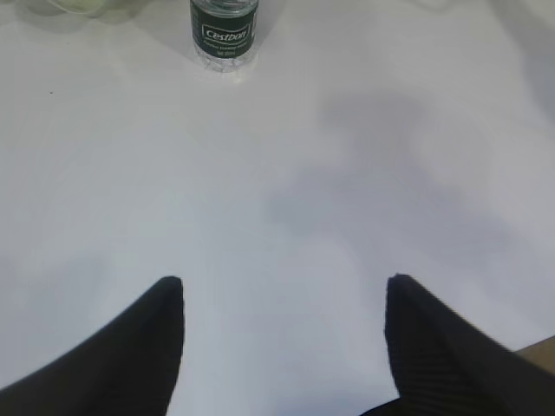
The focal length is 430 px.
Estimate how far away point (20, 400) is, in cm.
6.5
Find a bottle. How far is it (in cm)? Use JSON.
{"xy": [224, 23], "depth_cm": 36.1}
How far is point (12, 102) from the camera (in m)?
0.389
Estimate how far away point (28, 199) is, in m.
0.362
